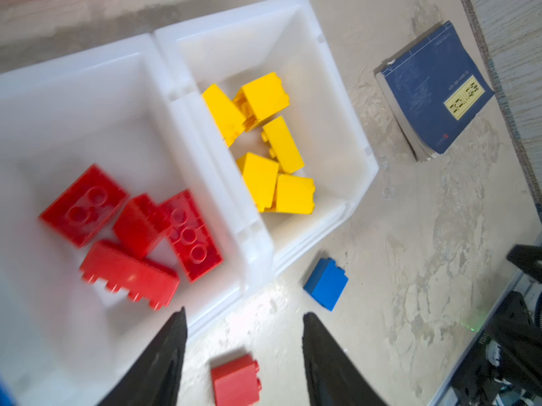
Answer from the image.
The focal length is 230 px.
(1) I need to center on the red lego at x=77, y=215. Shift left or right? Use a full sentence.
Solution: The lateral correction needed for the red lego at x=77, y=215 is to the left.
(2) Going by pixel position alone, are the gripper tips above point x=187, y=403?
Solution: Yes.
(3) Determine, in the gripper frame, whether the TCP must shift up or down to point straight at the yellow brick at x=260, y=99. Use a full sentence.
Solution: For pointing at the yellow brick at x=260, y=99, the required vertical shift in the gripper frame is up.
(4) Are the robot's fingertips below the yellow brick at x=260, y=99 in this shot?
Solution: Yes.
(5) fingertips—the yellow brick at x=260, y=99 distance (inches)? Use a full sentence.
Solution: From the end effector fingertips to the yellow brick at x=260, y=99 it is 6.7 inches.
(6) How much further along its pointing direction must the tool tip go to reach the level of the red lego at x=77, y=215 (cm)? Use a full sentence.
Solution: The forward distance from the fingertips along the gripper's pointing direction to the red lego at x=77, y=215 is 7.6 centimeters.
